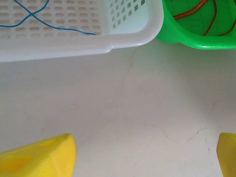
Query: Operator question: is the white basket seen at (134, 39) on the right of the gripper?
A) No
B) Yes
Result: A)
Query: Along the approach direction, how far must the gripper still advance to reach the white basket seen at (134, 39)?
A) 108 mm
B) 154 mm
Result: A)
